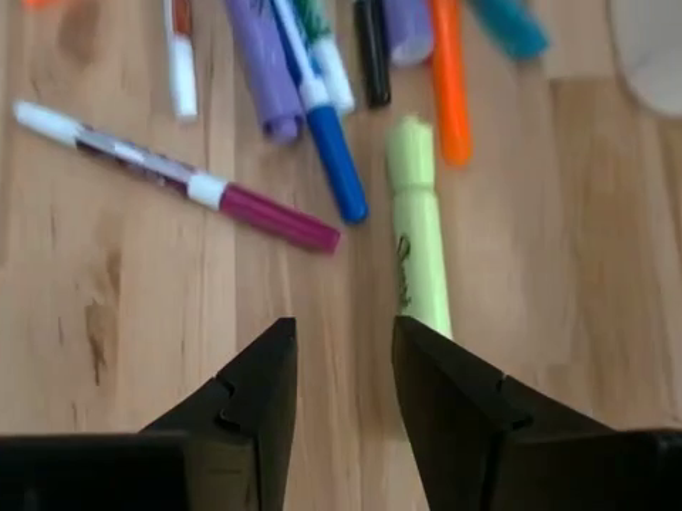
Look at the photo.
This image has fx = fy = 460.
> To find the blue-tipped marker at [326, 151] in the image after spotting the magenta-tipped marker at [176, 173], should I look left or right?
right
> From the viewpoint of someone facing the lens, which side is the blue-tipped marker at [326, 151] on when compared to the magenta-tipped marker at [176, 173], right or left?
left
